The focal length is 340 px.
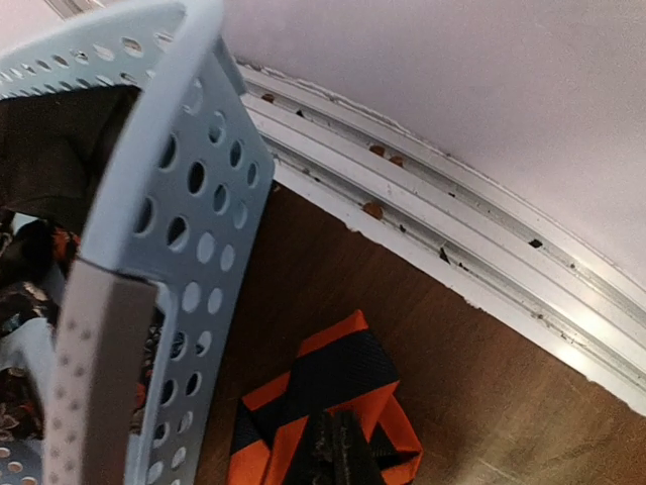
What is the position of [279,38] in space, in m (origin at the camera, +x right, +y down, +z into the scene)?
(-0.028, -0.117, 0.175)

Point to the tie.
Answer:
(323, 389)

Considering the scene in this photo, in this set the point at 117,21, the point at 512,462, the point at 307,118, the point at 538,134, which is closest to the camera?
the point at 117,21

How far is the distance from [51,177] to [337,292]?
0.132 meters

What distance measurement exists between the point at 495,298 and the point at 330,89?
0.152 m

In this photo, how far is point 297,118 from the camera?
198 mm

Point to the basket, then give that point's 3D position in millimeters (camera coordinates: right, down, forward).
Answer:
[202, 232], at (-34, -2, 90)

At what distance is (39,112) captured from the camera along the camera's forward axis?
11.0cm

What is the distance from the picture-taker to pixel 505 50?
9.5cm

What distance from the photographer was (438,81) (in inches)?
5.22

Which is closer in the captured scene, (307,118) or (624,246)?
(624,246)

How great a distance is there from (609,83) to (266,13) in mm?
163

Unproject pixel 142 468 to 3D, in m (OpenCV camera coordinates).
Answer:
(-0.051, 0.063, 0.070)

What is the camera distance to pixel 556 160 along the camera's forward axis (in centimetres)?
12.3

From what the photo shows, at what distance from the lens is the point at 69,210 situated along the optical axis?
0.427ft

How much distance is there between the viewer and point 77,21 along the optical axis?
0.071 m

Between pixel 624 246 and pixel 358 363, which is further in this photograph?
pixel 624 246

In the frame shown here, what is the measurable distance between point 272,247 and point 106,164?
2.95 inches

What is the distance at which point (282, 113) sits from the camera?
0.199 meters
